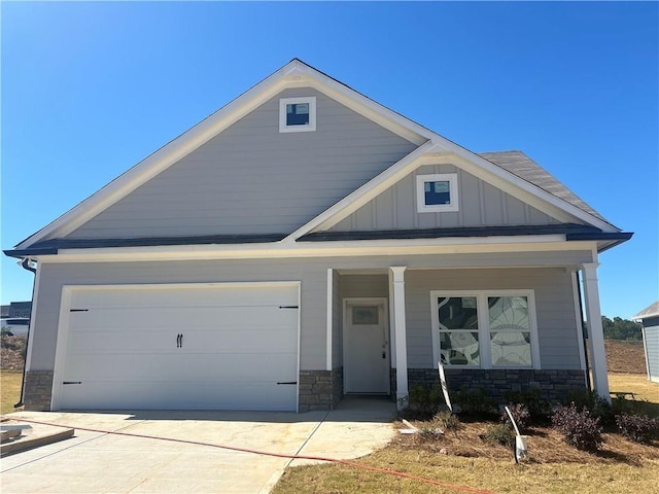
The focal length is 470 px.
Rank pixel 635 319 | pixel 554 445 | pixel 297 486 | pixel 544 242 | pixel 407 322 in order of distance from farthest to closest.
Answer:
pixel 635 319, pixel 407 322, pixel 544 242, pixel 554 445, pixel 297 486

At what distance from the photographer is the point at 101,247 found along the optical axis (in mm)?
9805

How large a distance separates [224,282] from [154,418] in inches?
109

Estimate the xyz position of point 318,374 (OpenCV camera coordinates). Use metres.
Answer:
(-0.20, 2.38, 8.87)

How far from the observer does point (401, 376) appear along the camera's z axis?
28.2 feet

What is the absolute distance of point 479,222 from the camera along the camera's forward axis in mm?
9148

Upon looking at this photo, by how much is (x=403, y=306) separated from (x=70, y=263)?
6978mm

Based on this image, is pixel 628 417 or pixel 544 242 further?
pixel 544 242

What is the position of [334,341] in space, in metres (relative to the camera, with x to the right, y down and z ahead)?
(0.09, 1.87, 9.41)

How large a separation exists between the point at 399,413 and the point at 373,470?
126 inches

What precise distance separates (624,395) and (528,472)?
7245mm

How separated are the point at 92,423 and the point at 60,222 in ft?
15.3

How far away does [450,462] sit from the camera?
548 cm

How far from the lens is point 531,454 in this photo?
18.9ft

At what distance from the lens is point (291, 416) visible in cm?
849

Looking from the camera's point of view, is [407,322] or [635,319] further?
[635,319]

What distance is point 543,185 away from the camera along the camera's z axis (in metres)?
10.8

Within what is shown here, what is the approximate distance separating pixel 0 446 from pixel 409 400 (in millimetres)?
6009

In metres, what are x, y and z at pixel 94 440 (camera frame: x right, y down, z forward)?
(-3.32, 2.74, 6.69)

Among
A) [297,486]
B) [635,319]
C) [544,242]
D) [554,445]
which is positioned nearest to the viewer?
[297,486]

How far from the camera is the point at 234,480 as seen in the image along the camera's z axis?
490 cm

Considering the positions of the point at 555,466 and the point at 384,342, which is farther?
the point at 384,342

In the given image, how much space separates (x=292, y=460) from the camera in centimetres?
555
